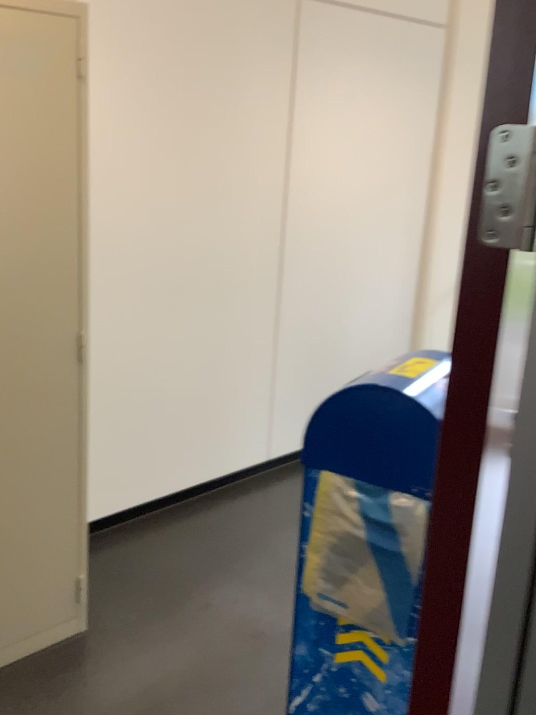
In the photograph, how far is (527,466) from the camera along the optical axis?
0.84 m

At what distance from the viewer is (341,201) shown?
12.6ft

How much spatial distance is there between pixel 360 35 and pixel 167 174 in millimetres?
1270

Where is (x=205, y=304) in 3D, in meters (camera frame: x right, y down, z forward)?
(-0.26, -0.22, 3.40)

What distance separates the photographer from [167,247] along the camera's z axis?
3.17 metres

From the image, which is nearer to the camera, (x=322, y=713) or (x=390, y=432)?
(x=390, y=432)

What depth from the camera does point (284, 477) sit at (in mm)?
3894

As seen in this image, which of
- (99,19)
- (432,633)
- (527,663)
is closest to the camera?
(527,663)

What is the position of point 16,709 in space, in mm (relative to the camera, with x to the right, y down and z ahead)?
(-696, 970, 2250)

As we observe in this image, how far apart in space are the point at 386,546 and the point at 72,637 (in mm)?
1246

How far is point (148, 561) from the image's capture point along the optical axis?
9.99 feet

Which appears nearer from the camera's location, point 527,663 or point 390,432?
point 527,663

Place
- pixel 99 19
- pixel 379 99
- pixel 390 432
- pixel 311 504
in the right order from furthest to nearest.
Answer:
1. pixel 379 99
2. pixel 99 19
3. pixel 311 504
4. pixel 390 432

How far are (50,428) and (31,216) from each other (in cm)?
63

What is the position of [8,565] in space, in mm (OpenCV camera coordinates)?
(-762, 609, 2378)

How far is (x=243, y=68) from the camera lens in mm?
3226

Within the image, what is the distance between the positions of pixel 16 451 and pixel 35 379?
0.21 metres

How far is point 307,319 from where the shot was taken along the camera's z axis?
3889 millimetres

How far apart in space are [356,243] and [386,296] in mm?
385

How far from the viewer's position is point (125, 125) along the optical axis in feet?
9.26

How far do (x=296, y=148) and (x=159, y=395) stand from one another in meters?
1.24

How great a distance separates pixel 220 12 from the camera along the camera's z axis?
3.07 meters
